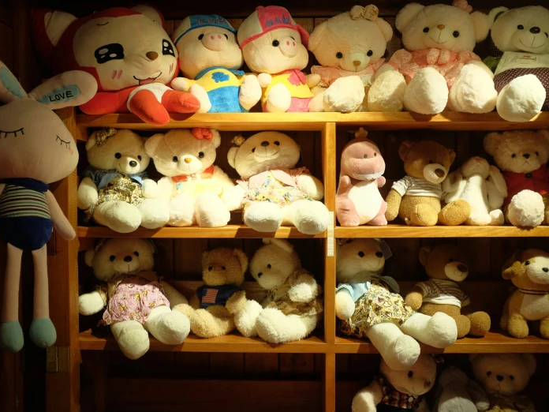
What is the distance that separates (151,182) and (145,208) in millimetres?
170

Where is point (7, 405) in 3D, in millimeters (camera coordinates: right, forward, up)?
(-831, 1486, -620)

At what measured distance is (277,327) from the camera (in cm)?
149

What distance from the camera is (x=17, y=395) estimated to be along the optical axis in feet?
5.04

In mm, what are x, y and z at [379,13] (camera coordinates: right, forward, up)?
(377, 1752, 696)

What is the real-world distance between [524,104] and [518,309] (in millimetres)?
675

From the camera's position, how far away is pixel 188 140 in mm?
1594

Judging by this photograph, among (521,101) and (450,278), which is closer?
(521,101)

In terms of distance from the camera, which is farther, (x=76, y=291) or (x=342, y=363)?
(x=342, y=363)

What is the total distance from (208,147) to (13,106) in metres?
0.59

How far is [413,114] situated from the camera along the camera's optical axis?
1.48 meters

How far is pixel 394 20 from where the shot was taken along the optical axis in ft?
5.84

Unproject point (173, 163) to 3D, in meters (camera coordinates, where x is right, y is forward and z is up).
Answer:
(-0.34, 1.60, 0.14)

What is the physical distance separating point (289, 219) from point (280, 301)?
314 millimetres

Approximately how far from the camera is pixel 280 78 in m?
1.61

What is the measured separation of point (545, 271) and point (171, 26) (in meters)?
1.55

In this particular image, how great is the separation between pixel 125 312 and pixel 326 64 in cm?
106

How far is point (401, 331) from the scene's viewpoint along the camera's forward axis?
1535 millimetres

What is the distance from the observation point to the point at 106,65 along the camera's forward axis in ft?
4.90

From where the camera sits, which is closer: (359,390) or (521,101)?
(521,101)

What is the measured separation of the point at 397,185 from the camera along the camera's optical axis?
1.63m
